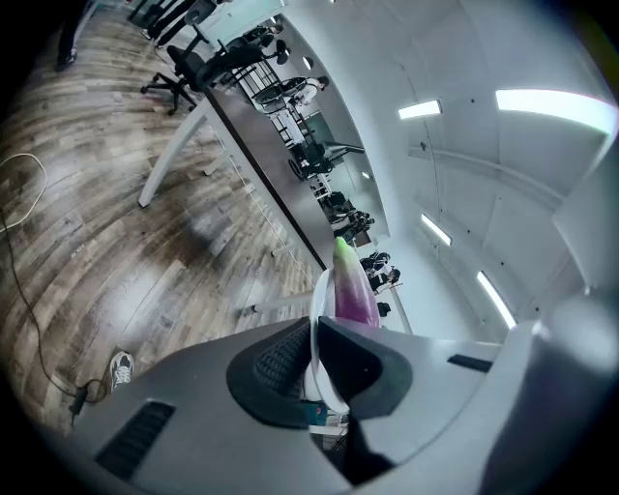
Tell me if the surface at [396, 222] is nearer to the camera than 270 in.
yes
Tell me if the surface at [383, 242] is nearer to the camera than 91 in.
no
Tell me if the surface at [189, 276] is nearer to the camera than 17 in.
no
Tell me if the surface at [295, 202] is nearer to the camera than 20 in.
no
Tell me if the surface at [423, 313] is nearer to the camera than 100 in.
no
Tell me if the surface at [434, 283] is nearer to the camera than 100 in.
no
